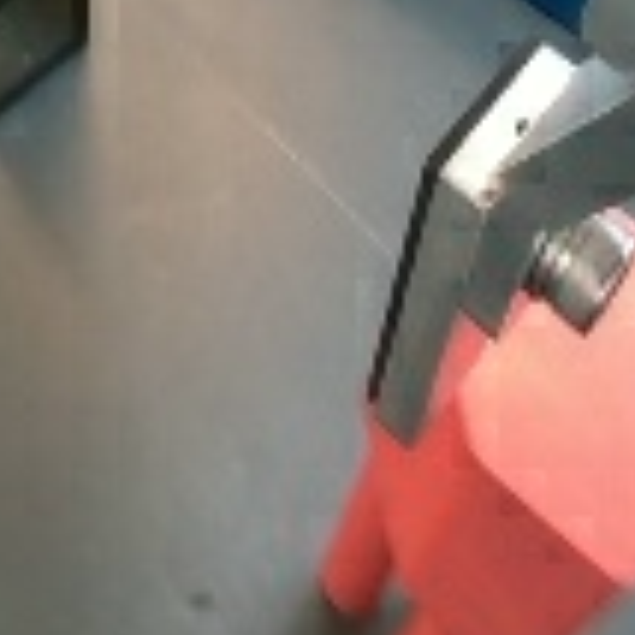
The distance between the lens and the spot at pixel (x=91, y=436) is 24.6 cm.
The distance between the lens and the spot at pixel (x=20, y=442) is 24.0 cm.
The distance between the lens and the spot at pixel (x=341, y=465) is 25.9 cm.
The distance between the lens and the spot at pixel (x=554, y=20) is 35.9 cm.
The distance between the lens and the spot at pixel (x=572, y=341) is 16.3 cm.
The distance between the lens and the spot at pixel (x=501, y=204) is 12.2 cm.
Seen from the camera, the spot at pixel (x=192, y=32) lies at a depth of 31.9 cm.
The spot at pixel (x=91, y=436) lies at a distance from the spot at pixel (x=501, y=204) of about 15.3 cm.
